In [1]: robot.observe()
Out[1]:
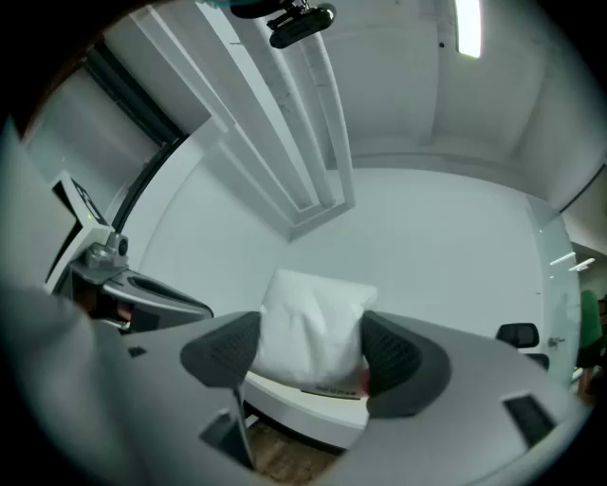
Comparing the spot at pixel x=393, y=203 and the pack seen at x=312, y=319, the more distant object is the spot at pixel x=393, y=203.
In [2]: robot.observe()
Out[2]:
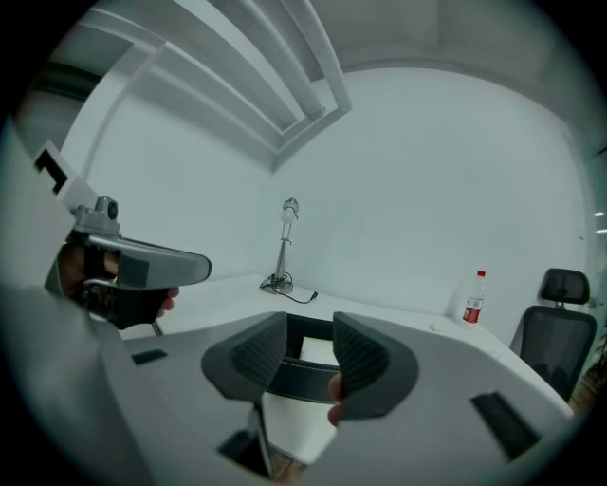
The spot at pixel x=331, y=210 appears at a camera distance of 733 mm.
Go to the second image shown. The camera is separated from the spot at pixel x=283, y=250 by 669 mm.
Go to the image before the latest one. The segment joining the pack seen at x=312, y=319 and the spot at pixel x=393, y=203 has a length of 1319 mm.
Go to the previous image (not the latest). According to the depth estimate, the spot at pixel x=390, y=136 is 1652 mm from the camera.
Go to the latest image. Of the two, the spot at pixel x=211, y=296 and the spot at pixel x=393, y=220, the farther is the spot at pixel x=393, y=220.
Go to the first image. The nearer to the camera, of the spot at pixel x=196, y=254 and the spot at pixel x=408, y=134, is the spot at pixel x=196, y=254.
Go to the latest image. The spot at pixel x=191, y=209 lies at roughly 529 mm from the camera.
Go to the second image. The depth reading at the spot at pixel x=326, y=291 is 707 mm.
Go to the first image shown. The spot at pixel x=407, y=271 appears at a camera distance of 849 mm.
